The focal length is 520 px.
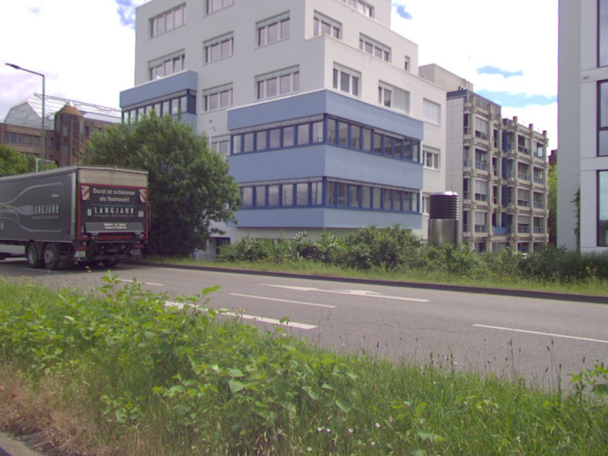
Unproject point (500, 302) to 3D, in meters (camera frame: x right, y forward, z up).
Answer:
(3.75, 9.94, -1.37)

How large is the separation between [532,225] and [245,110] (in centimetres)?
5142

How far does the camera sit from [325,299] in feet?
35.6

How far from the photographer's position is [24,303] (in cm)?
681

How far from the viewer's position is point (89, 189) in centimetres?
1647

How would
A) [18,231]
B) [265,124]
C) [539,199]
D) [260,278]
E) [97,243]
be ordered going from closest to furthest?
[260,278] → [97,243] → [18,231] → [265,124] → [539,199]

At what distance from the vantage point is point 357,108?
33045 millimetres

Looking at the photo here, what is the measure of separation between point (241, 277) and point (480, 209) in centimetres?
4912

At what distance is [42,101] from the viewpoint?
2935cm

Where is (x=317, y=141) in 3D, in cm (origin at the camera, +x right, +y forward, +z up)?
(98, 3784, 609)

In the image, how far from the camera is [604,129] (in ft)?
66.8

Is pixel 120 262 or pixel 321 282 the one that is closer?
pixel 321 282

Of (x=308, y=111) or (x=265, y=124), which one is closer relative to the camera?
(x=308, y=111)

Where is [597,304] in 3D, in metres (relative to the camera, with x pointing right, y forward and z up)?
(5.44, 9.60, -1.37)

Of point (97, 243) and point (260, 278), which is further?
point (97, 243)

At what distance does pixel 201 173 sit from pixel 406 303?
41.7ft

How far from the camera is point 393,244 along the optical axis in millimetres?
21045

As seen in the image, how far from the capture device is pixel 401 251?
21.8m

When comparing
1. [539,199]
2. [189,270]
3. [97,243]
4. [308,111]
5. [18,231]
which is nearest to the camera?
[97,243]

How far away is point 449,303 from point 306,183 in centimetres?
2233

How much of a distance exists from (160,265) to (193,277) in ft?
14.0

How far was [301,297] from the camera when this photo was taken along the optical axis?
11.2 metres

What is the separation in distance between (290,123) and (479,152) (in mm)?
35735
